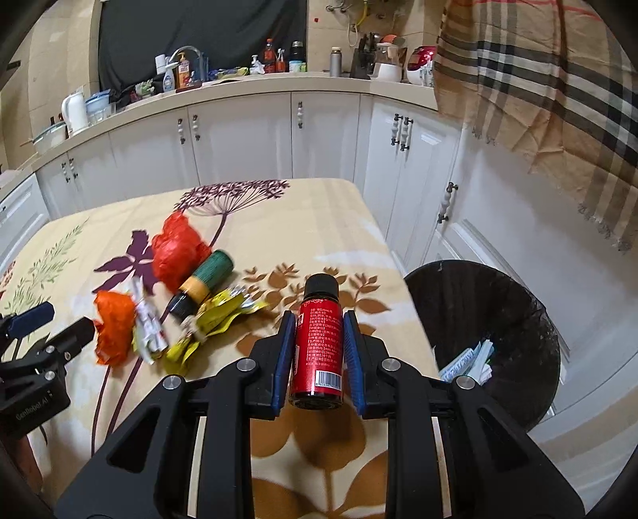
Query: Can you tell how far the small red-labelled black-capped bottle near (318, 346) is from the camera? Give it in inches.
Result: 4 inches.
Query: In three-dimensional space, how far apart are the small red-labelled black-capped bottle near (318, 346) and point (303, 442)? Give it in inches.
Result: 3 inches.
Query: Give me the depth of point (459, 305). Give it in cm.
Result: 35 centimeters.
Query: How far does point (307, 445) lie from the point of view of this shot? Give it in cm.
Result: 11 centimeters.
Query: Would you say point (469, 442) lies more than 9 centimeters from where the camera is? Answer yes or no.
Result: No.
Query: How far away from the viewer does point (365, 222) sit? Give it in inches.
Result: 11 inches.
